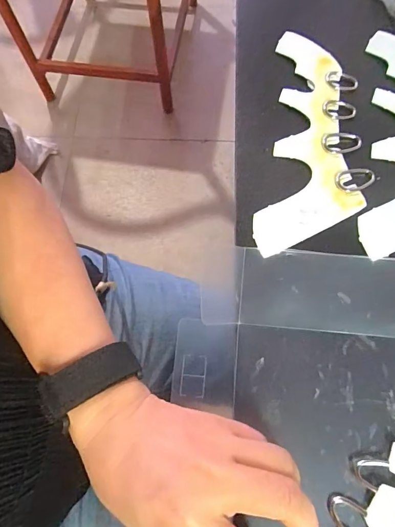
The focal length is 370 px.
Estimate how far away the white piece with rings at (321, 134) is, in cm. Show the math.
Opposite edges: (299, 34), (270, 256)
Actual span ≈ 18.9 cm
Apparent span = sqrt((299 - 270)^2 + (256 - 34)^2) = 224 px
Distance from the camera = focal length * actual span / apparent span = 370 * 18.9 / 224 = 31.2 cm
